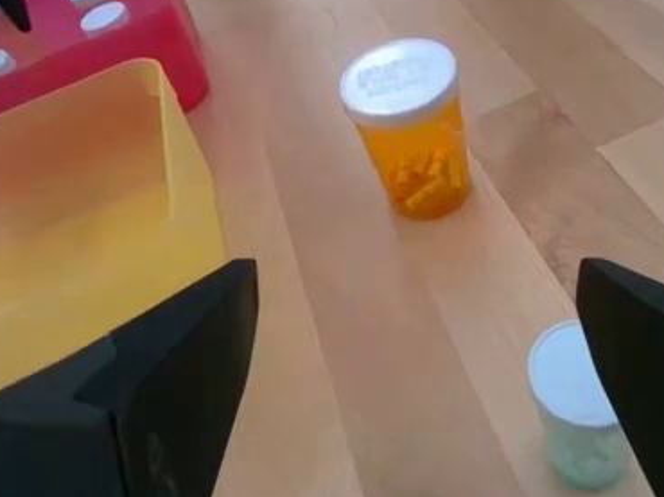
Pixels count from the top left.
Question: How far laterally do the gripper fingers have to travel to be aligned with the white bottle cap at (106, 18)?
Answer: 6.3 inches to the left

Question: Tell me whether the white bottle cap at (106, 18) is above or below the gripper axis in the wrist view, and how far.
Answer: 1.0 inches up

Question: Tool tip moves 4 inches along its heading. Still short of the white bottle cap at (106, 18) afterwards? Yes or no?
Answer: yes

